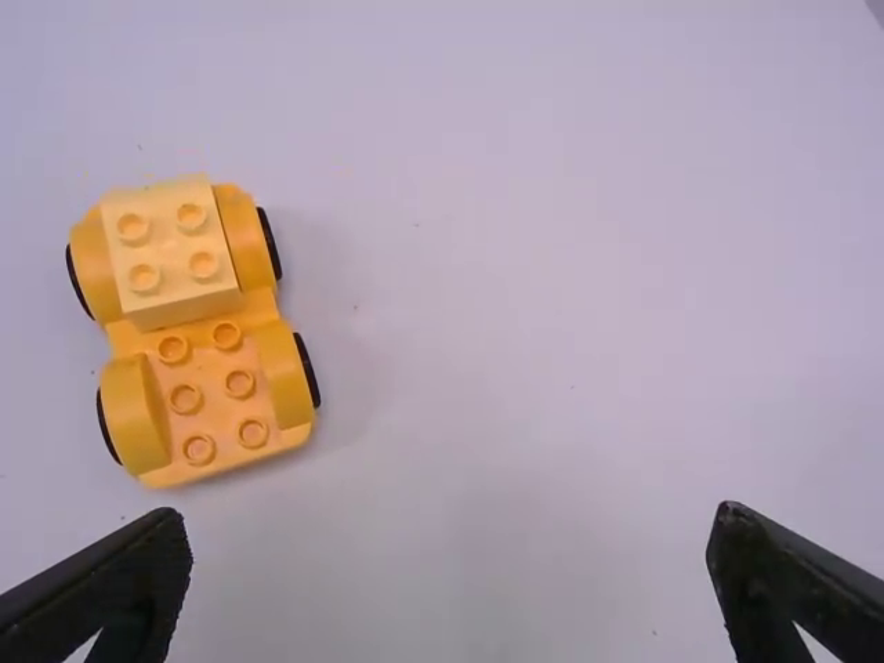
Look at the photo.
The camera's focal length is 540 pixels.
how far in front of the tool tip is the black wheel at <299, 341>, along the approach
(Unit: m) 0.086 m
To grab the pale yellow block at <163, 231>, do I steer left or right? Left
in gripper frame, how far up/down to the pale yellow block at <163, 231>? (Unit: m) 0.032 m up
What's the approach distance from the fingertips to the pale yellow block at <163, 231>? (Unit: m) 0.083 m
